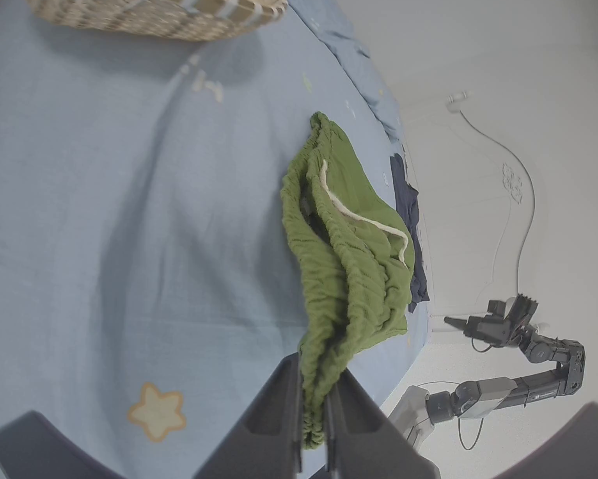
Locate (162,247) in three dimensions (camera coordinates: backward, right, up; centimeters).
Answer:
(-10.7, -8.1, -0.4)

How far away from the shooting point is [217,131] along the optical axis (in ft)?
0.488

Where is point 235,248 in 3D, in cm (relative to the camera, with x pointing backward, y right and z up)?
(-14.7, -4.7, -0.6)

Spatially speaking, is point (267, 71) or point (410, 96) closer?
point (267, 71)

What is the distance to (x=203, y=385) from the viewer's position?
0.103m

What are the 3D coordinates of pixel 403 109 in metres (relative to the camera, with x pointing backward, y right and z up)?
(-1.196, 0.723, 0.935)

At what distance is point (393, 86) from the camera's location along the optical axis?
1421 mm

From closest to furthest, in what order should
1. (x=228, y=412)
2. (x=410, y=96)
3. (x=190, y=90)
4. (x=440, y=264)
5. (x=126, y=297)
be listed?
(x=126, y=297) < (x=228, y=412) < (x=190, y=90) < (x=440, y=264) < (x=410, y=96)

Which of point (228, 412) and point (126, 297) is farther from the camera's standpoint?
point (228, 412)

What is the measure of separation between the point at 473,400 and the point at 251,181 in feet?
2.011

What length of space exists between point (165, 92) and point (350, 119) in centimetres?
42.2

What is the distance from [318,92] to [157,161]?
0.326 metres

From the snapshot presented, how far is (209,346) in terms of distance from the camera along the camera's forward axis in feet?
0.375

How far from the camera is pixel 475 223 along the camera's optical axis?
0.776 m

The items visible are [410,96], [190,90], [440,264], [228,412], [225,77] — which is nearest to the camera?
[228,412]

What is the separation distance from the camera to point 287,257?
18.7cm

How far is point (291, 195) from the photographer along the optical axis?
16.7cm

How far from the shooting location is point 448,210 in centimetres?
88.4

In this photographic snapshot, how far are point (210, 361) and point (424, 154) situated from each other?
53.58 inches

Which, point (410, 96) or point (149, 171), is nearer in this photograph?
point (149, 171)

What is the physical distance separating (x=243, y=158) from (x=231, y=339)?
0.144 meters

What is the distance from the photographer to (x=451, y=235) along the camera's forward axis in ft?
2.790

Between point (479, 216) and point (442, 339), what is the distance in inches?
24.58
